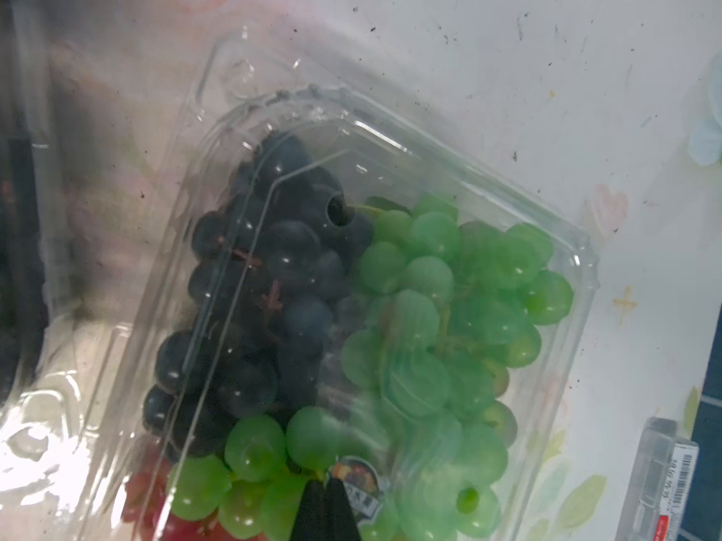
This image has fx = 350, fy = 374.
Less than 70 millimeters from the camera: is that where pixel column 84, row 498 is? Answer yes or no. no
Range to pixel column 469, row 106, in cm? approx. 21.7 centimeters
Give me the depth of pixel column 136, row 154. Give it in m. approx. 0.145 meters
